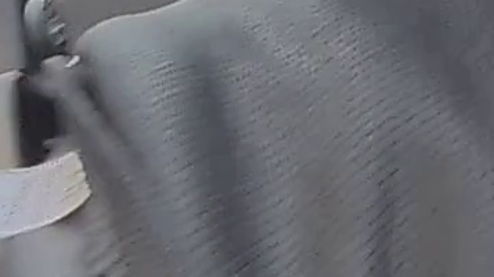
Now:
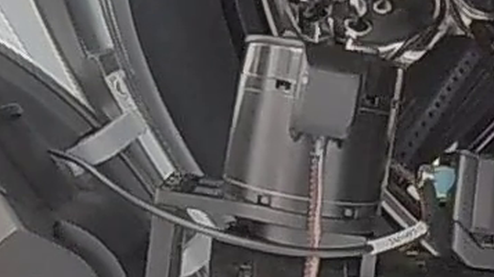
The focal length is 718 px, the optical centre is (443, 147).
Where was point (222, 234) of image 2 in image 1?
moved
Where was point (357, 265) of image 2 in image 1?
moved
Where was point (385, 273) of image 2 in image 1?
moved
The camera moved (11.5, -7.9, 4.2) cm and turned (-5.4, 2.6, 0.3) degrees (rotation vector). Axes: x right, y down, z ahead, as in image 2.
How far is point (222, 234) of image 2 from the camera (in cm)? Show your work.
Match in image 1: it moved, so can't triangulate
Estimated depth ≈ 20.6 cm
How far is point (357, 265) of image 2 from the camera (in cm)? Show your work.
Match in image 1: it moved, so can't triangulate
Estimated depth ≈ 22.2 cm
